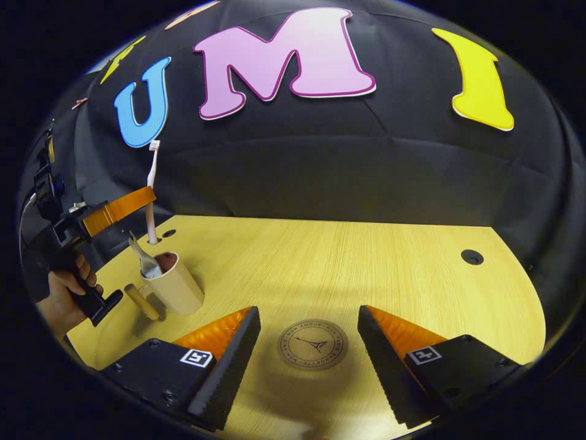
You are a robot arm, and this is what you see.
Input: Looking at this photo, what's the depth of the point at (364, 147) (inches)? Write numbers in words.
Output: thirteen inches
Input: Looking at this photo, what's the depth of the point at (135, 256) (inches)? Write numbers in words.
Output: seventeen inches
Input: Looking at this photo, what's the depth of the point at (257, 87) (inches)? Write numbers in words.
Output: eleven inches
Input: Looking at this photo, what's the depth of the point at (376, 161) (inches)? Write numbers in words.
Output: fourteen inches
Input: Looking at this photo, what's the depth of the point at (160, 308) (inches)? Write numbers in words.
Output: eleven inches
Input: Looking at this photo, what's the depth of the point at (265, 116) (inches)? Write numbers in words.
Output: thirteen inches
